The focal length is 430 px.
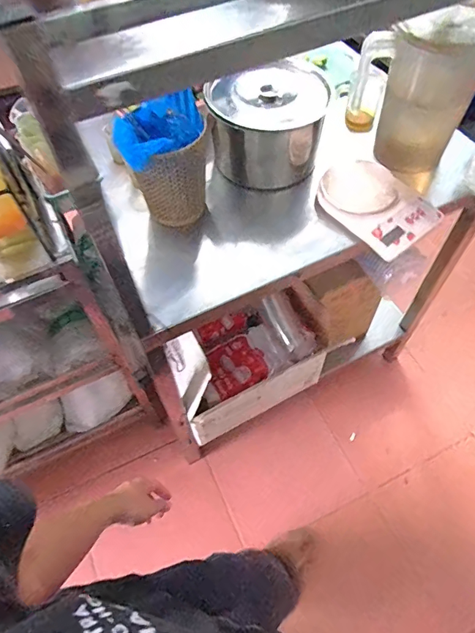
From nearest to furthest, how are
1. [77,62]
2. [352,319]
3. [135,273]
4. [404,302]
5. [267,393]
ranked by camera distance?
[77,62] < [135,273] < [267,393] < [352,319] < [404,302]

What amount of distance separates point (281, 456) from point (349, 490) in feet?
0.74

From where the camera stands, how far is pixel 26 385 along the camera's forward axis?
939 mm

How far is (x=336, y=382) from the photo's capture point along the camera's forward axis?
4.884ft

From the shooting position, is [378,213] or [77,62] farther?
[378,213]

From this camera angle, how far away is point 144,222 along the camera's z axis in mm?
826

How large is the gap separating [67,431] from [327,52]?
3.960ft

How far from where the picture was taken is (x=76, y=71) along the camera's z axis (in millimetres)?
359

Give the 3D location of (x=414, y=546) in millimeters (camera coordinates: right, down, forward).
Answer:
(502, 651, 1231)

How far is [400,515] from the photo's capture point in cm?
126.6

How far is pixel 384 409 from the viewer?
4.769 feet

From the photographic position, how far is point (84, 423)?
48.49 inches

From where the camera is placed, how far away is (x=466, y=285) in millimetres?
1671

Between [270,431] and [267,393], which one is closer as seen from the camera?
[267,393]

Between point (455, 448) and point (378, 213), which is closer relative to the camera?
point (378, 213)

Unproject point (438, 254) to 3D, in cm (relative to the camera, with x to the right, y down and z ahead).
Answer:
(51.0, -15.7, 110.0)

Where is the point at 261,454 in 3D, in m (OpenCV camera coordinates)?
(0.075, 0.440, 1.384)

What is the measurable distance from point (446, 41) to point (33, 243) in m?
0.80

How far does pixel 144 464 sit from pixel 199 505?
207mm

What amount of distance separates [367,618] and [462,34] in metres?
1.32

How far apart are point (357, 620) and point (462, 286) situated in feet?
3.90

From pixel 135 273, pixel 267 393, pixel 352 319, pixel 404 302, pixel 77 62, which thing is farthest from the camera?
pixel 404 302

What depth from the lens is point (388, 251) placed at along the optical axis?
2.497ft
